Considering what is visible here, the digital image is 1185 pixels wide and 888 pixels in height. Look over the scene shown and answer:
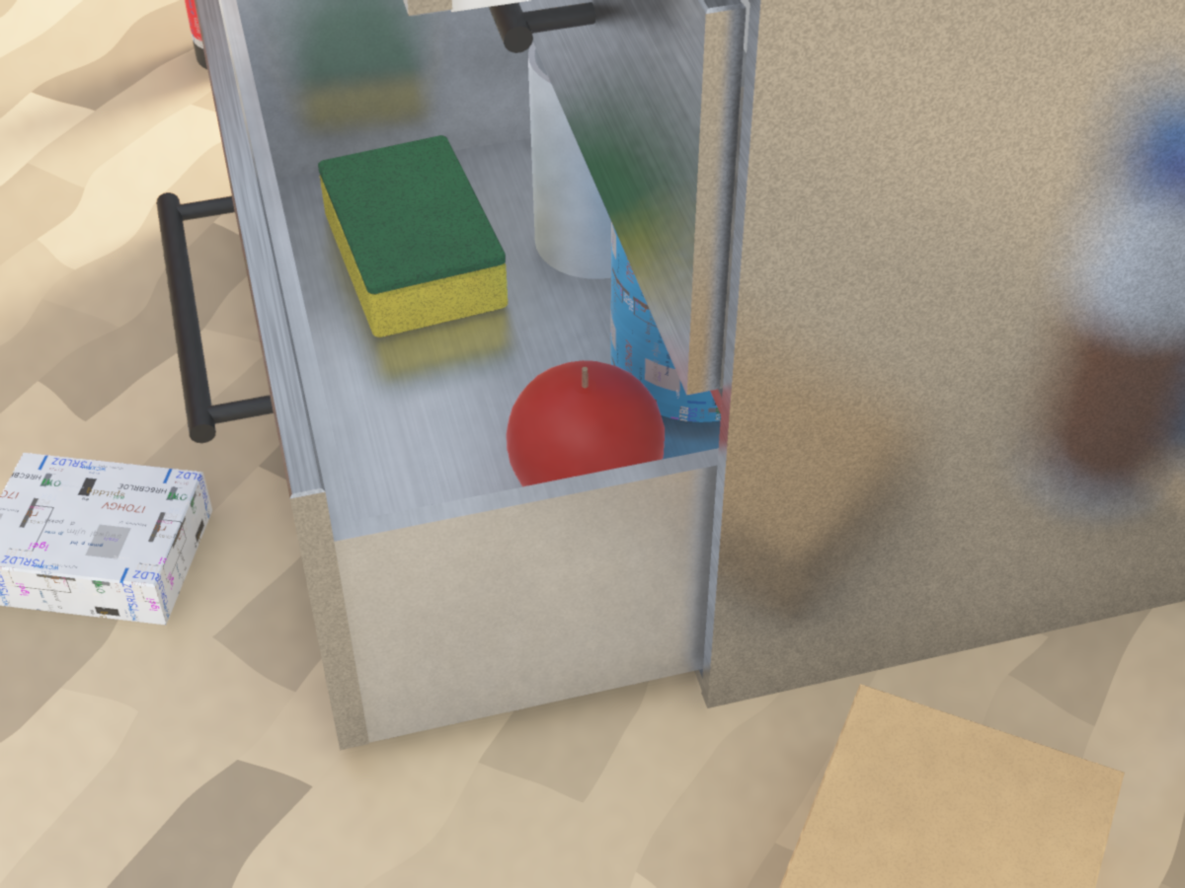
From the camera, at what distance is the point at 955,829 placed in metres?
0.617

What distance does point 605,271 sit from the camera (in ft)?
2.876

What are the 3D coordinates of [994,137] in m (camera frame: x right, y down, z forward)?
(0.124, -0.094, 0.524)

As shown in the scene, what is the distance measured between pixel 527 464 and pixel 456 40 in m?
0.287

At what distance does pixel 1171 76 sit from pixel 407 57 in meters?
0.481

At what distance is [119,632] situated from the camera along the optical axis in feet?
2.413

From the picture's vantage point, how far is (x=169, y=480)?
76.1 centimetres

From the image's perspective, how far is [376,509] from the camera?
2.525ft

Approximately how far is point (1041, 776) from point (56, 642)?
41.1cm

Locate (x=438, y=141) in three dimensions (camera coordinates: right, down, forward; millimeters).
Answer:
(-82, -161, 904)

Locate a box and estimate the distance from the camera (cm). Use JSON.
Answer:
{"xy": [99, 537], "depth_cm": 73.7}

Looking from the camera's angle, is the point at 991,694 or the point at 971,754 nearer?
the point at 971,754

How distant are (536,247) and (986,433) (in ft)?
1.103

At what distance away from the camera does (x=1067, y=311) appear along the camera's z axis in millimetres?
590

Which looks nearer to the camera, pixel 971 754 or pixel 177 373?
pixel 971 754

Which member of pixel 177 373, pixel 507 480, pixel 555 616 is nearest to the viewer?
pixel 555 616

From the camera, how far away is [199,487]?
0.763 metres

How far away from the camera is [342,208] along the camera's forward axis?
86.5 centimetres
